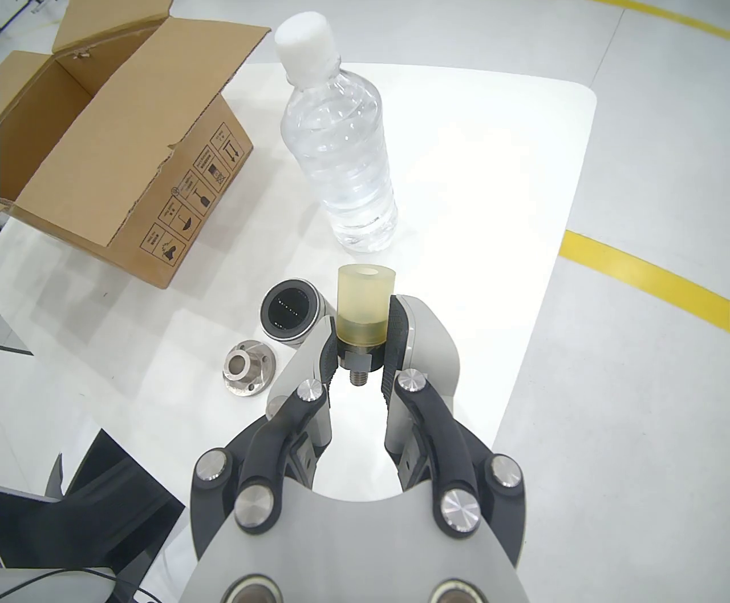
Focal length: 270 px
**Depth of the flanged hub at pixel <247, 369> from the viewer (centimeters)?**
roughly 25.0cm

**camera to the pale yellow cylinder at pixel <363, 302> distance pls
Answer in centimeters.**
roughly 10.8cm

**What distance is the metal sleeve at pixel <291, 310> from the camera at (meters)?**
roughly 0.227m

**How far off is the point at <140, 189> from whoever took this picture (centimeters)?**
roughly 18.3cm

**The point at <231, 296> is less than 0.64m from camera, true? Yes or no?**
yes

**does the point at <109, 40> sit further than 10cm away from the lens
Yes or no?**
yes

